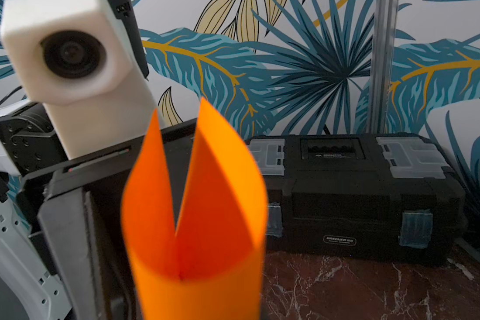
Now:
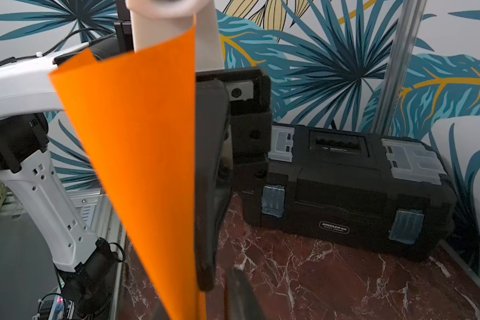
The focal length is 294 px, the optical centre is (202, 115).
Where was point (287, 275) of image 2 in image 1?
[296, 301]
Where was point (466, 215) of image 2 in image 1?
[479, 207]
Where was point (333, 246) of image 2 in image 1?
[342, 261]
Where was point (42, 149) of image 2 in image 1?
[2, 198]
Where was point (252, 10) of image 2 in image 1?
[223, 25]
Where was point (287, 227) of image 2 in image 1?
[290, 246]
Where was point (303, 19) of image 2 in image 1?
[277, 27]
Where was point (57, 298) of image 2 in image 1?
out of view
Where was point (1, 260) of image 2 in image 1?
out of view
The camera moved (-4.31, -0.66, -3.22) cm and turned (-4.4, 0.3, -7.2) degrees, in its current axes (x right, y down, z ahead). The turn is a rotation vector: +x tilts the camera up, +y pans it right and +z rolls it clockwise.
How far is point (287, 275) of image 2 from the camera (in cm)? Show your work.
Same point in image 1: (296, 301)
Lens distortion: small, but non-square pixels can throw off triangulation
Estimated depth ≈ 61.7 cm
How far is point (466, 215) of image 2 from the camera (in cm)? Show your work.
Same point in image 1: (479, 207)
Lens distortion: small, but non-square pixels can throw off triangulation
Estimated depth ≈ 62.7 cm
